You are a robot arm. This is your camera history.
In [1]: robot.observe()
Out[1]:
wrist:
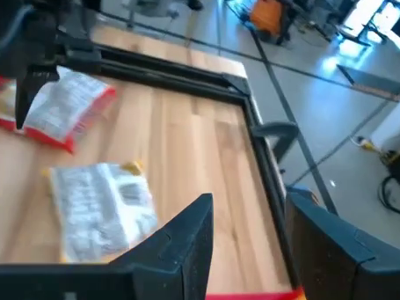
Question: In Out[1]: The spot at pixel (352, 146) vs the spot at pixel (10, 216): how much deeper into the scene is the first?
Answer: 71.3 inches

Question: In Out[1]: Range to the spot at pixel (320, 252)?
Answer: 2.9 inches

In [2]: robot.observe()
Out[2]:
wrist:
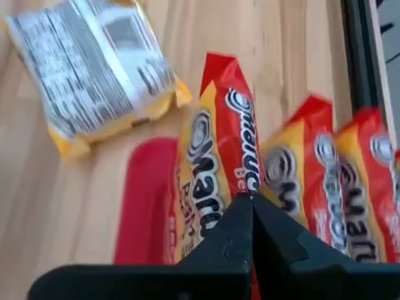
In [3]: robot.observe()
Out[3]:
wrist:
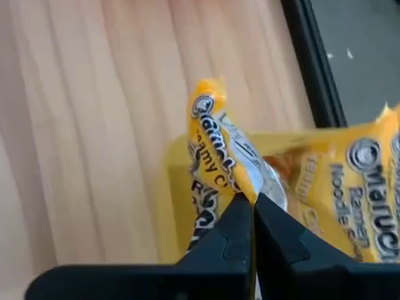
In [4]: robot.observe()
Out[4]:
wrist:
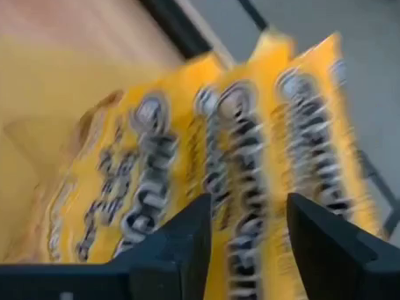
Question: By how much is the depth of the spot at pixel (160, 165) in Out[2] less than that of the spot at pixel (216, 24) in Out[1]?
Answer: 106.6 inches

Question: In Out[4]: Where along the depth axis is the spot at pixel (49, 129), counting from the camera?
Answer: 7.7 inches

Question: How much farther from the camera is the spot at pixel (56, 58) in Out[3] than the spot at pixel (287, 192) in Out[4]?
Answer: 4.5 inches

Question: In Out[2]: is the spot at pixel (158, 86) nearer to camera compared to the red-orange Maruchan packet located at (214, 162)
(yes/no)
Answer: No

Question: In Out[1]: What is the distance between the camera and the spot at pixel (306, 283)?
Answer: 3.3 inches

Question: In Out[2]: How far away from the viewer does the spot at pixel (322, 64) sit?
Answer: 10.7 inches

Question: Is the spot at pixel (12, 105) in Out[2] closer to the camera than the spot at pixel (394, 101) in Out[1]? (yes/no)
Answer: Yes

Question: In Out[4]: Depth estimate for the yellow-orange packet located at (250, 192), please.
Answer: 4.4 inches

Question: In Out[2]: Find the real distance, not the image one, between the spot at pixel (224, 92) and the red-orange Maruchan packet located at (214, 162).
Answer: 1.2 inches

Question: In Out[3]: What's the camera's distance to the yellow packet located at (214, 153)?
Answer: 4.6 inches

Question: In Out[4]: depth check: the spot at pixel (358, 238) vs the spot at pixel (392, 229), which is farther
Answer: The spot at pixel (392, 229)

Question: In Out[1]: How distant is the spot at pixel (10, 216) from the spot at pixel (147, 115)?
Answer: 9.4 inches

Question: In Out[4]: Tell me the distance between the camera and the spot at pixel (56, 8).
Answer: 8.6 inches

